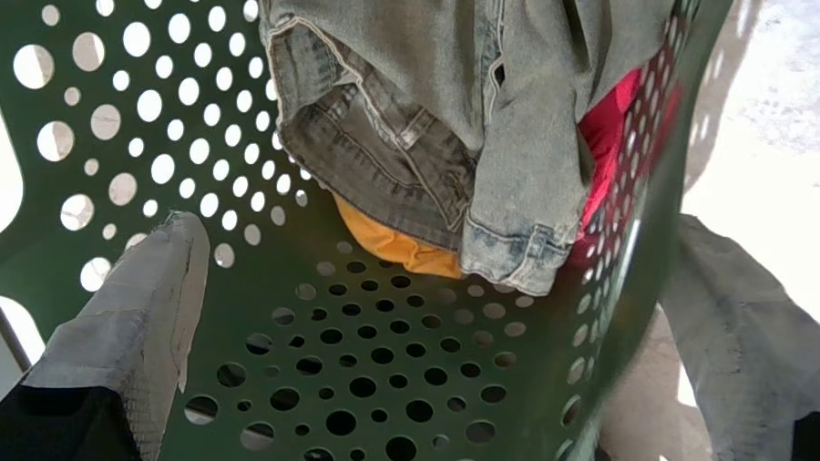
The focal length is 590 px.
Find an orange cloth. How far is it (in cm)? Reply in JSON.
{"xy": [387, 243], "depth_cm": 45.2}
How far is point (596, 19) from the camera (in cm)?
28.6
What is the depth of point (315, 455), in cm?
33.7
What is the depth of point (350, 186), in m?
0.427
